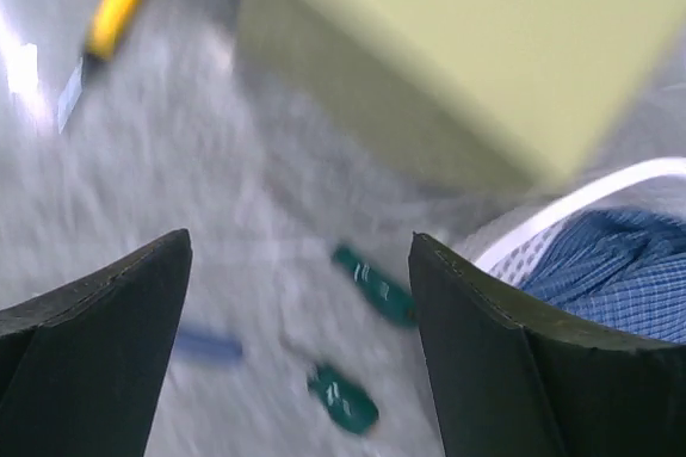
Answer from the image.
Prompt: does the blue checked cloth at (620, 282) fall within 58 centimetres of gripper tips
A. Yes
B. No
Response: A.

